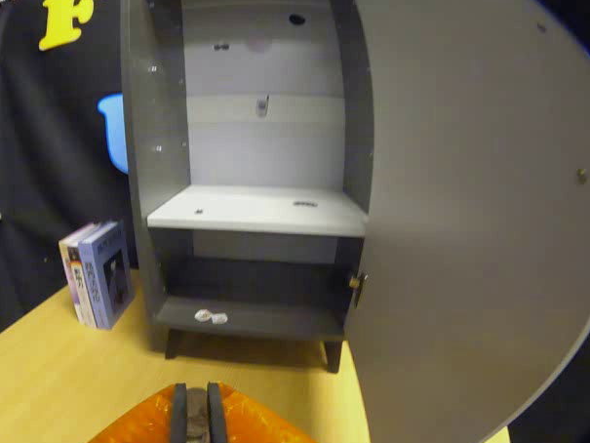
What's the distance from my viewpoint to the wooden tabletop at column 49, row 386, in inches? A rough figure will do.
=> 14 in
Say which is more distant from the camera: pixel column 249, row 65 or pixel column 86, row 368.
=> pixel column 249, row 65
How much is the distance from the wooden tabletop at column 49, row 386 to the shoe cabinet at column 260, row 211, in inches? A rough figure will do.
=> 21 in
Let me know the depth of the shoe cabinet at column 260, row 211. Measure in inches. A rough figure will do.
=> 20 in
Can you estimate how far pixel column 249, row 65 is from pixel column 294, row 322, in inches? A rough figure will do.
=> 24 in
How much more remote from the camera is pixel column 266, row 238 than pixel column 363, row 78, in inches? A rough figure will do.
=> 9 in
